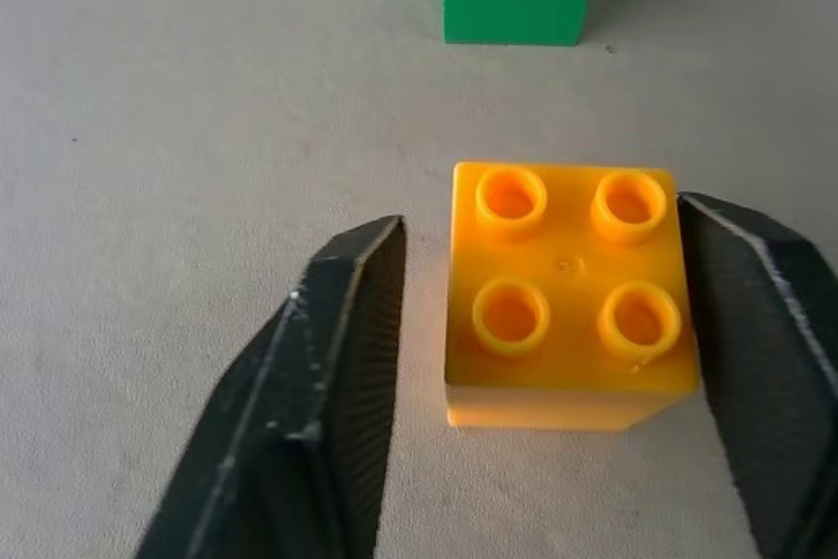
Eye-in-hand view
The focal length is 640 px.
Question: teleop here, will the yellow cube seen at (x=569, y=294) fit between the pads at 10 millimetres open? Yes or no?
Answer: No.

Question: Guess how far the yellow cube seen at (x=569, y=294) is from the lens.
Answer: 3.4 inches.

